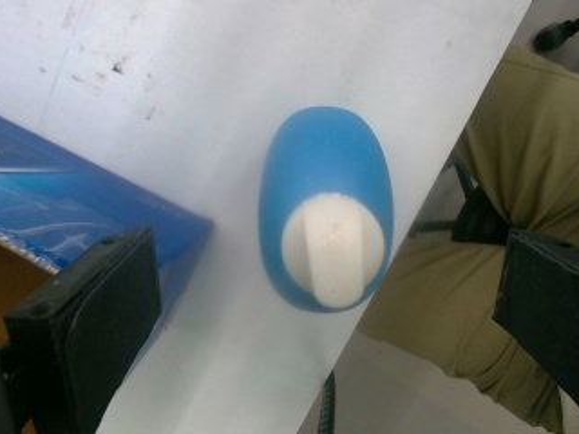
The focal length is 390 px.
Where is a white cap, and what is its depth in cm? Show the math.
Location: (332, 248)
Opposite edges: (290, 218), (374, 276)
Apparent size = √((374 - 290)² + (276 - 218)²) = 102 px
True size ≈ 3.2 cm
Depth = focal length · true size / apparent size = 390 · 3.2 / 102 = 12.2 cm
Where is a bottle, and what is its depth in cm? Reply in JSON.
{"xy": [324, 181], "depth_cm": 13.1}
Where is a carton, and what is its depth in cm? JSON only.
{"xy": [22, 199], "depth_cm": 18.4}
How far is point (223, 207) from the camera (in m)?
0.313
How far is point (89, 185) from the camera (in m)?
0.252
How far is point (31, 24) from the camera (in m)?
0.294
